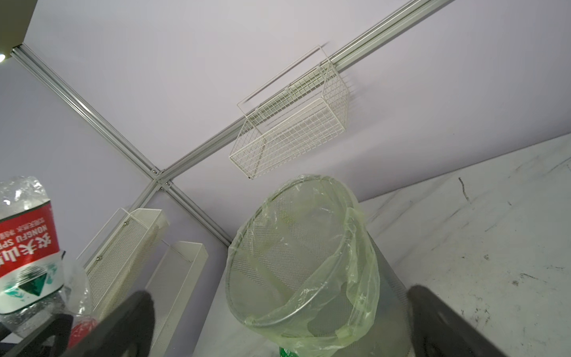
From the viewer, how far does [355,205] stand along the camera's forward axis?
416 mm

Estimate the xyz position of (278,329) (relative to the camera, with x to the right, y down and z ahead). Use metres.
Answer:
(-0.010, 0.182, 0.372)

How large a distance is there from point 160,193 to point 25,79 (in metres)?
0.511

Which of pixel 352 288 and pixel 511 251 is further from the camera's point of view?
pixel 511 251

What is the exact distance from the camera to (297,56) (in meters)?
0.584

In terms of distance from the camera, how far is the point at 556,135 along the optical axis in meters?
0.594

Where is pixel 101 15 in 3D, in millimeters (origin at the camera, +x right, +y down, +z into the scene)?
(-460, -382, 615)

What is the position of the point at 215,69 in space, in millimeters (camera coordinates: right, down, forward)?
(-179, -261, 649)

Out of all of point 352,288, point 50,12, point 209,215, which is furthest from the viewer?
point 209,215

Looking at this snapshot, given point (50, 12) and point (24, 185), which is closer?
point (24, 185)

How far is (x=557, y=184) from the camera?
1.721 feet

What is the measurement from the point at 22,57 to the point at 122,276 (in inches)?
26.43

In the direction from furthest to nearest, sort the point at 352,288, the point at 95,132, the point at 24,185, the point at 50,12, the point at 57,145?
the point at 95,132, the point at 57,145, the point at 50,12, the point at 352,288, the point at 24,185

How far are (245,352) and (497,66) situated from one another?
857mm

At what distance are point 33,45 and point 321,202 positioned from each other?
3.006 feet

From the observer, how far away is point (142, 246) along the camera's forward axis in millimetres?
738

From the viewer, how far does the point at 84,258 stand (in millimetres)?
759

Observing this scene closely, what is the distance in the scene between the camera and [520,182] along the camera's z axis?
22.31 inches

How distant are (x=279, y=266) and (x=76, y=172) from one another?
682mm

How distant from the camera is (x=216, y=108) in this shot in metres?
0.729

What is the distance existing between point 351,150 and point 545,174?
38.6 cm

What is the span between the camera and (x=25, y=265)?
8.03 inches

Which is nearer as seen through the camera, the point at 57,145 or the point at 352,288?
the point at 352,288
